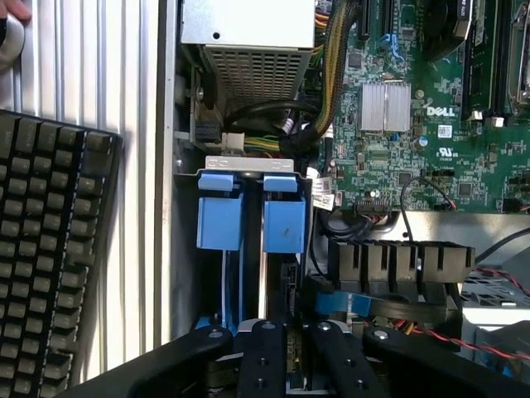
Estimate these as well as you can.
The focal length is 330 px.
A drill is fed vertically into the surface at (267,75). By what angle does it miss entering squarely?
About 89°.
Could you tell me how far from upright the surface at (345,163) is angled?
About 89°.
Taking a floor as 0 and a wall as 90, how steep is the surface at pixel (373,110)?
About 3°.
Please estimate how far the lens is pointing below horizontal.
About 87°.
